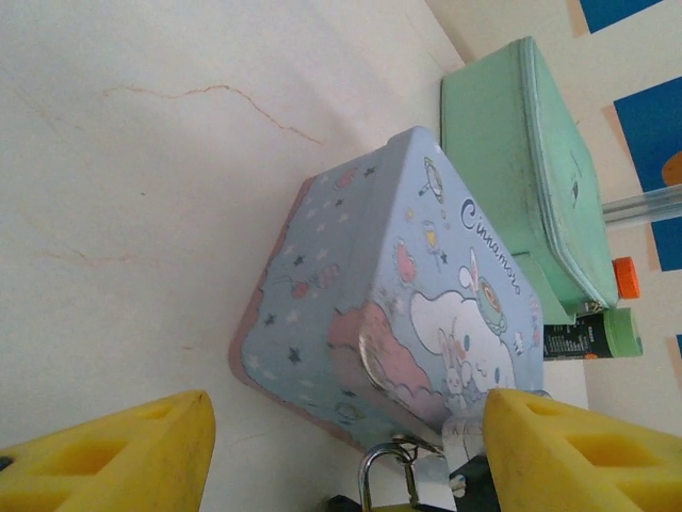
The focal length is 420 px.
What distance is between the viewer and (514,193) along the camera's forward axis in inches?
13.21

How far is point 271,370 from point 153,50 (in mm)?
148

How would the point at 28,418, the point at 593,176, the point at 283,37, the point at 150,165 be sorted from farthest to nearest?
the point at 593,176
the point at 283,37
the point at 150,165
the point at 28,418

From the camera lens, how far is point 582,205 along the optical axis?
0.450 metres

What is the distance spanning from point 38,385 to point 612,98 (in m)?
0.701

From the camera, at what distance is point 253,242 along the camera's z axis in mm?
204

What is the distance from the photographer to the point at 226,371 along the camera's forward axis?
0.179 m

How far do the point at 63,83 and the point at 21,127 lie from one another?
0.080 feet

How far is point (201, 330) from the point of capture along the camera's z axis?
0.571ft

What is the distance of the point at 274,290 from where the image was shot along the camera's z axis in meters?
0.188

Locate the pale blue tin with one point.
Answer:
(394, 309)

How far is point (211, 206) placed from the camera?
0.190 metres

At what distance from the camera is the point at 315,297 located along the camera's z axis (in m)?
0.166

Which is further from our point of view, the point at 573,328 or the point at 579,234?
the point at 573,328

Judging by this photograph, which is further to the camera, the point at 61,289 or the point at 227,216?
the point at 227,216

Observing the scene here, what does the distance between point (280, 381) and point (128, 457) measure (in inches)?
4.38

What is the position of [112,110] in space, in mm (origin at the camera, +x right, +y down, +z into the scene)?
(-91, -56, 164)

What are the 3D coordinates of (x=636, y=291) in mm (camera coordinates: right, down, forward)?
(355, 46, 499)
